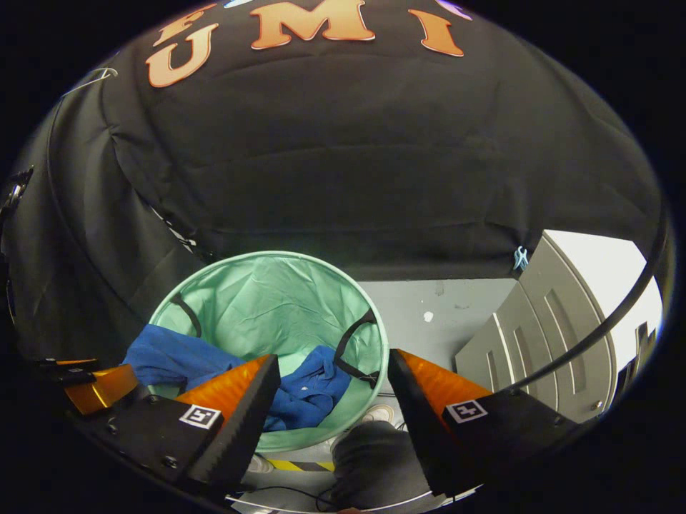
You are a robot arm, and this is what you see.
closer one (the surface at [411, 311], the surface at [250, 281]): surface at [250, 281]
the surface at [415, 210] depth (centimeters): 91.6
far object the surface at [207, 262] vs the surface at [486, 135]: surface at [207, 262]
